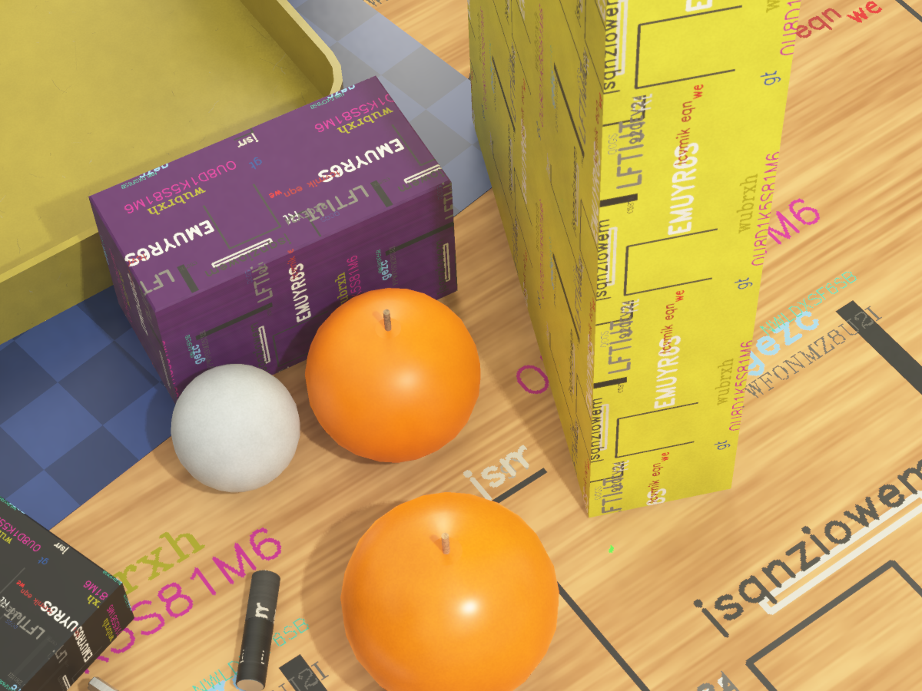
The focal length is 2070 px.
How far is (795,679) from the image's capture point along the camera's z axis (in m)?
0.733

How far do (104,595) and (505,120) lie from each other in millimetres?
232

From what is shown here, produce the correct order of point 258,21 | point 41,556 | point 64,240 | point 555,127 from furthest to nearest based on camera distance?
point 258,21 > point 64,240 > point 41,556 > point 555,127

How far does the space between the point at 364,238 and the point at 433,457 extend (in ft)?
0.289

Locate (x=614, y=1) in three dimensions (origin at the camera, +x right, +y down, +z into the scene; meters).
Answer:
(0.041, -0.092, 0.551)

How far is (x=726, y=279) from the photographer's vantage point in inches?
26.23

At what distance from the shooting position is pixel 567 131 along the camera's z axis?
0.653 m

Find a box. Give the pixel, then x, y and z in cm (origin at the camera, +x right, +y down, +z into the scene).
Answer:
[276, 234], at (-6.8, -4.1, 76.6)

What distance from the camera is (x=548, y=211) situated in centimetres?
72.5

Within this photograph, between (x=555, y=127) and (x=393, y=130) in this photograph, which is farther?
(x=393, y=130)

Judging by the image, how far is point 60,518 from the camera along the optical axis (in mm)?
780

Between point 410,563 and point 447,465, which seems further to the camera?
point 447,465

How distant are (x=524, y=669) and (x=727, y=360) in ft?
0.412

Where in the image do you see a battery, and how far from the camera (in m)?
(258, 631), 0.739 m

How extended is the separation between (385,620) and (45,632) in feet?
0.409

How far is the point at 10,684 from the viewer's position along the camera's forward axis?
2.328ft

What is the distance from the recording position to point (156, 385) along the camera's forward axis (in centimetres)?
81.4

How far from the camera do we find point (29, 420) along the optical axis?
80.7 cm

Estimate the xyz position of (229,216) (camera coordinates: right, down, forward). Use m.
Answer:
(-0.086, -0.048, 0.772)
